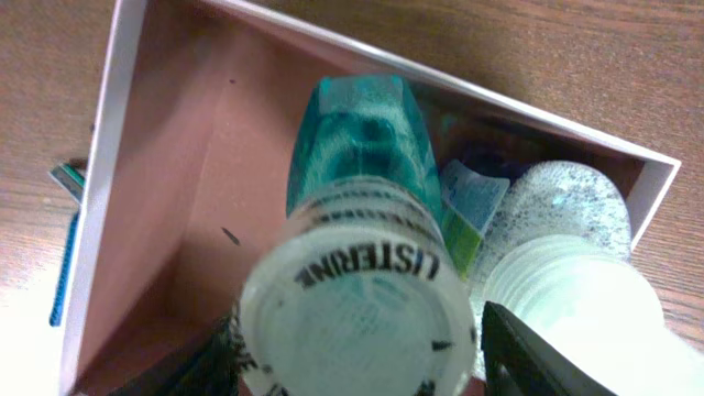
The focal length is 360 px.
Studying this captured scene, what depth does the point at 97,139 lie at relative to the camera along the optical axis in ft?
0.42

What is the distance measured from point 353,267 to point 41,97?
265 millimetres

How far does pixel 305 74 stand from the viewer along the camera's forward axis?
20.7 centimetres

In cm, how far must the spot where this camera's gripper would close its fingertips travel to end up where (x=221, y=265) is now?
16.5

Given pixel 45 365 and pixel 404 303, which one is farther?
pixel 45 365

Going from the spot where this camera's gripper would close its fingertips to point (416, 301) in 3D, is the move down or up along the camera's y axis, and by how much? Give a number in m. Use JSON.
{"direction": "up", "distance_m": 0.016}

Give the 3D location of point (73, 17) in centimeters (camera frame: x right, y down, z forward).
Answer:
(-16.5, -10.8, 21.2)

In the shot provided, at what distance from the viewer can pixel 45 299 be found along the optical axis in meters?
0.25

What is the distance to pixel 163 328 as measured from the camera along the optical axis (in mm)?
226

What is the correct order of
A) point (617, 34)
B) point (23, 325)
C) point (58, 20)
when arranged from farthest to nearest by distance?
point (23, 325) → point (58, 20) → point (617, 34)

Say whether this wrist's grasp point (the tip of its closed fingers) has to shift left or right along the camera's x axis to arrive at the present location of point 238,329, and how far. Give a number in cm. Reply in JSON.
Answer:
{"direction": "left", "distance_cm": 2.0}

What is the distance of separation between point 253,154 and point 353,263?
0.17m

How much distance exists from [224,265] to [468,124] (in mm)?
177

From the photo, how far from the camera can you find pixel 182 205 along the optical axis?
8.39 inches

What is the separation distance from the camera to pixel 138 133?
145 mm

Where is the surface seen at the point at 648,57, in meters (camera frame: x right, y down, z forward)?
(0.163, -0.075, 0.192)

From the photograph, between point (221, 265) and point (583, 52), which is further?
point (221, 265)

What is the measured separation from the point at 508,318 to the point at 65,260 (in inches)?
11.21

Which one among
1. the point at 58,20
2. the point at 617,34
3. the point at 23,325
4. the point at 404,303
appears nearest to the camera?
the point at 404,303

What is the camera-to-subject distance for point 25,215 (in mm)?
241

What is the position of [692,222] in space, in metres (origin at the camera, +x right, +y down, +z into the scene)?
(0.202, 0.015, 0.208)

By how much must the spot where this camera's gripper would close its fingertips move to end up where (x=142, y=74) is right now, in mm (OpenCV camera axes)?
(-81, -83, 44)

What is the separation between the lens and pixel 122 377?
6.91 inches

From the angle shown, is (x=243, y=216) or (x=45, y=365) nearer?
(x=243, y=216)

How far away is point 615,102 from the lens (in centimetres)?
19.8

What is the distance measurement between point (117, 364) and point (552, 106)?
272mm

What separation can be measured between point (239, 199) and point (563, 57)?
0.21 metres
